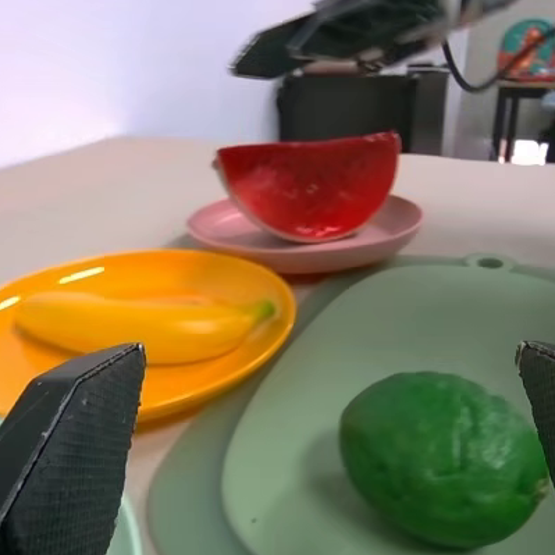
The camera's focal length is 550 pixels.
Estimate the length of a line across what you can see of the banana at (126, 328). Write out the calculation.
Real size ≈ 13.3 cm
Opposite edges: (17, 323), (246, 334)
Size in pixels = √((246 − 17)² + (334 − 323)²) = 229 px
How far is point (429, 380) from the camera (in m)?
0.184
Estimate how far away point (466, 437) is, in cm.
16.3
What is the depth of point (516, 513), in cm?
15.9
